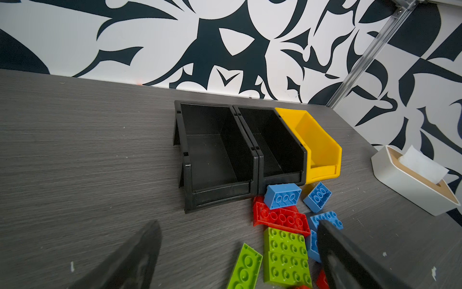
Q1. Quick question: the yellow bin near (323,147) or the blue brick near (316,199), which is farther from the gripper's fingertips?
A1. yellow bin

Q2. The yellow bin near (323,147) is fixed in place. Closer to the camera or farther from it: which way does the blue lego near (283,195) have to go to reach it?
A2. farther

Q3. Along the image's horizontal axis, which side of the jaws does the blue lego near (283,195) fall on?
A3. right

Q4. On screen, must the yellow bin near (323,147) move down or up to reach the blue lego near (283,195)?
A4. down

